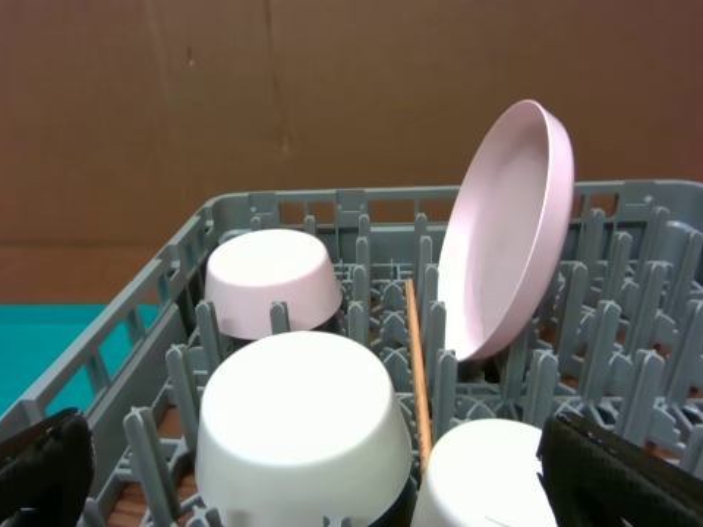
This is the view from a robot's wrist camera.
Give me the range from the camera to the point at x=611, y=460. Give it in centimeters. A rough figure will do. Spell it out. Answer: eight centimetres
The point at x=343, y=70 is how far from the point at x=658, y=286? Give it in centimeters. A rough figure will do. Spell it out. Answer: thirty-eight centimetres
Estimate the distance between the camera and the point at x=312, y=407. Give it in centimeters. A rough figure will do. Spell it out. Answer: twenty-three centimetres
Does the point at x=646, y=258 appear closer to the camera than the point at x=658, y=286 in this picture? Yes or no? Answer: no
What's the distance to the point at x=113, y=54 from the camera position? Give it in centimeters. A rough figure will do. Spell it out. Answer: fifty-six centimetres
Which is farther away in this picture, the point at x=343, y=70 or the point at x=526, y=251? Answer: the point at x=343, y=70
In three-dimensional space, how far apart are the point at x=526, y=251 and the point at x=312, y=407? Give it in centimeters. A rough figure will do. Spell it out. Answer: eighteen centimetres
